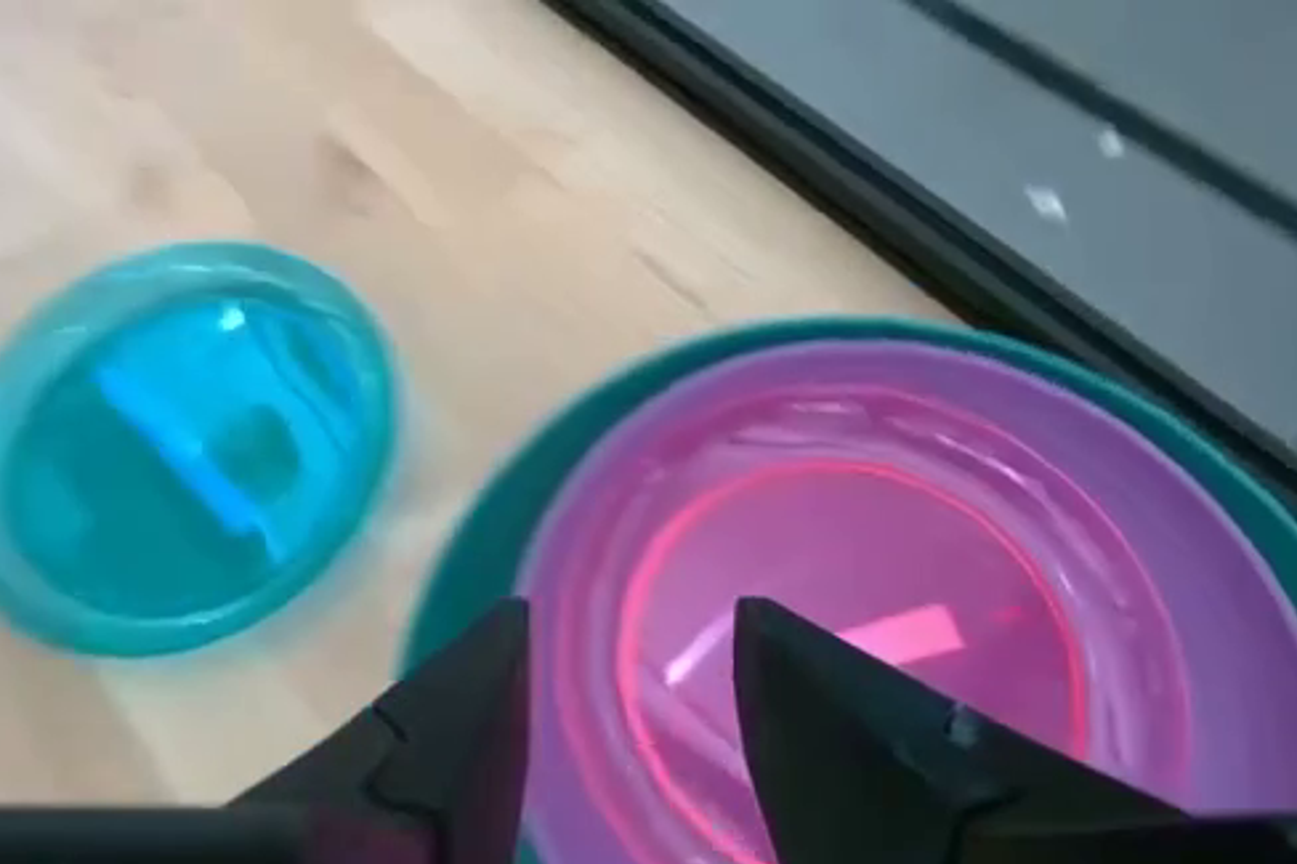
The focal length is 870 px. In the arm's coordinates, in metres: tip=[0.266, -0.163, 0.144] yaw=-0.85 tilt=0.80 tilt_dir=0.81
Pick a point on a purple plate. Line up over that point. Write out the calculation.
Purple plate: pixel (902, 612)
Where the gripper would land: (632, 755)
Error right in the picture ≈ 0.073 m
Error up in the picture ≈ 0.038 m
Picture right, in the arm's axes = (cos(yaw), sin(yaw)) = (cos(-0.85), sin(-0.85)) = (0.660, -0.751)
Picture up, in the arm's axes = (-sin(yaw), cos(yaw)) = (0.751, 0.660)
Move = error right × picture right + error up × picture up = 0.073 × (0.660, -0.751) + 0.038 × (0.751, 0.660) = (0.077, -0.030) m
New position = tip + move = (0.266, -0.163) + (0.077, -0.030) = (0.343, -0.193) m
Length of the move = √(0.077² + (-0.030)²) = 0.083 m
Lined up before moving (within 0.02 m)? 0.083 ≥ 0.02, so no
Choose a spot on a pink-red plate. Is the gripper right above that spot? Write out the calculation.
Pink-red plate: pixel (862, 554)
Where the gripper would land: (632, 755)
Error right in the picture ≈ 0.066 m
Error up in the picture ≈ 0.055 m
Picture right, in the arm's axes = (cos(yaw), sin(yaw)) = (cos(-0.85), sin(-0.85)) = (0.660, -0.751)
Picture up, in the arm's axes = (-sin(yaw), cos(yaw)) = (0.751, 0.660)
Move = error right × picture right + error up × picture up = 0.066 × (0.660, -0.751) + 0.055 × (0.751, 0.660) = (0.085, -0.013) m
New position = tip + move = (0.266, -0.163) + (0.085, -0.013) = (0.351, -0.176) m
Length of the move = √(0.085² + (-0.013)²) = 0.086 m
Lined up (within 0.02 m)? 0.086 ≥ 0.02, so no
